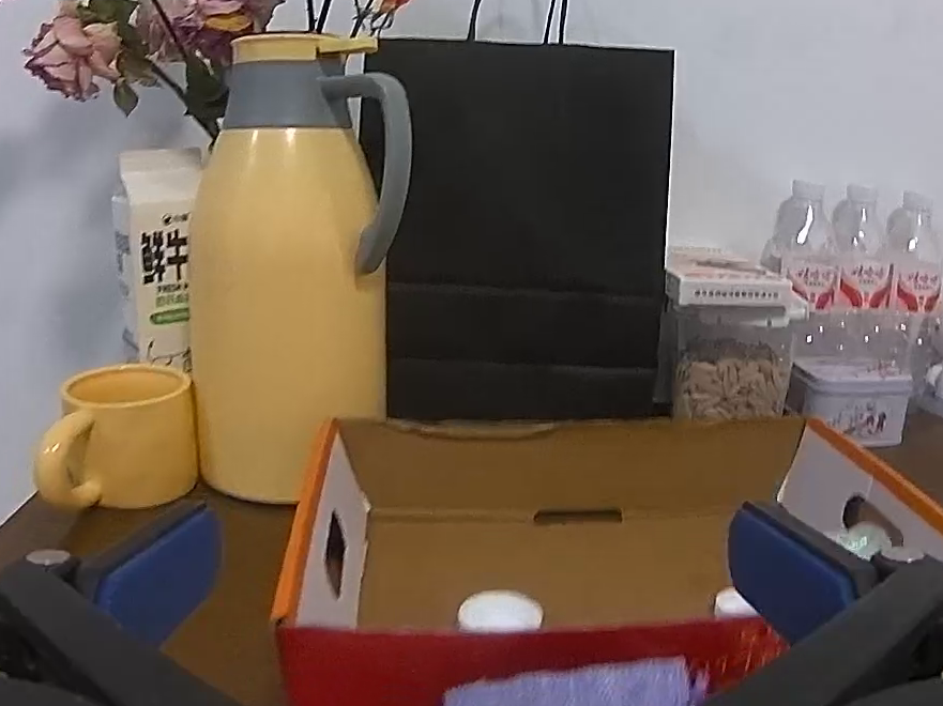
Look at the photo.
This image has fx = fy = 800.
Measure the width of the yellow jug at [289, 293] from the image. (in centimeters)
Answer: It measures about 13.3 cm.
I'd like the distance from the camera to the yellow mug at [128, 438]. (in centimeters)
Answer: 49.2 cm.
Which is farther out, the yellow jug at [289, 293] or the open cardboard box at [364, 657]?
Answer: The yellow jug is further.
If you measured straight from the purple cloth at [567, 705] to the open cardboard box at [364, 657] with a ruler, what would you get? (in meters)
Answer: About 0.077 m, straight-line.
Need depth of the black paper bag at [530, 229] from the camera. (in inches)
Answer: I'd say 25.5 in.
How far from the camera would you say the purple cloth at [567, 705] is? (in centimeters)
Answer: I'd say 25.5 cm.
